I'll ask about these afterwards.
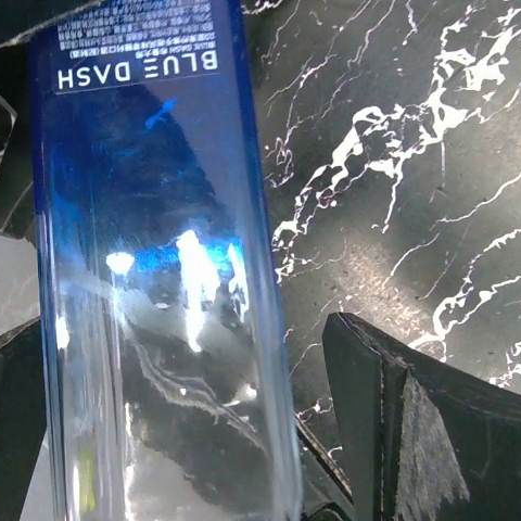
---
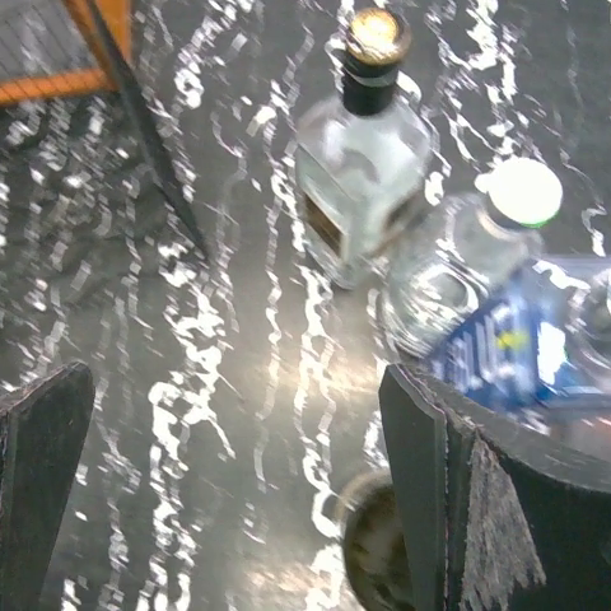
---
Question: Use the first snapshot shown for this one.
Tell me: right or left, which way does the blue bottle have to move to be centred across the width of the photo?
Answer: right

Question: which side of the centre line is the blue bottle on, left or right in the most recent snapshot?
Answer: right

